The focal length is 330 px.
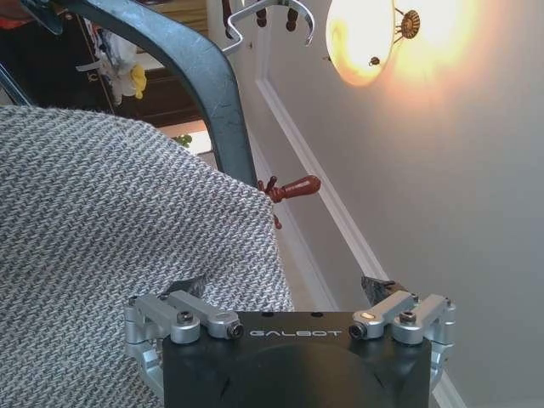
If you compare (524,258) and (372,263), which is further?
(372,263)

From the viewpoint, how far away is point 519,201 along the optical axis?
1.563 meters

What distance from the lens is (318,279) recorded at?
151.56 inches

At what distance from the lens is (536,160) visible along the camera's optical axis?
144.3 centimetres

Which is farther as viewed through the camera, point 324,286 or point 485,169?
point 324,286

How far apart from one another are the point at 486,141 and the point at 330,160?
1.633 metres

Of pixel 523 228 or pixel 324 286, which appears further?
pixel 324 286

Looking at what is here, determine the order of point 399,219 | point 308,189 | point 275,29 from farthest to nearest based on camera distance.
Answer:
point 275,29, point 399,219, point 308,189

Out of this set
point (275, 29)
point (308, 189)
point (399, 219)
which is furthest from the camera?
point (275, 29)

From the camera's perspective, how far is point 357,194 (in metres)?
2.901

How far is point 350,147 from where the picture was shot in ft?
9.171

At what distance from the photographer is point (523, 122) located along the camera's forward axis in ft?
4.773

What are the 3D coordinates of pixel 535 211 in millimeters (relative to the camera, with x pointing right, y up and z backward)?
(1223, -22, -1502)

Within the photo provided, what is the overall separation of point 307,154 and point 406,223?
147.6cm

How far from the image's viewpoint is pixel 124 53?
300.2 cm

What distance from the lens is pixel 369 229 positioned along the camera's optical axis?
2.869 metres

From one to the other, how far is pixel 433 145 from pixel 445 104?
0.251m

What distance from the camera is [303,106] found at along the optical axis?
3429mm

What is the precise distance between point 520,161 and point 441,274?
0.942 metres

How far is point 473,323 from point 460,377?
1.724 ft

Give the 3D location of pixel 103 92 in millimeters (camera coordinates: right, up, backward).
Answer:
(-1586, 1100, -3177)

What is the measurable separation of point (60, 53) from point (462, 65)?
292.3 cm

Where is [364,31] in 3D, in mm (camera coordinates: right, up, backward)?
(479, 875, -1644)
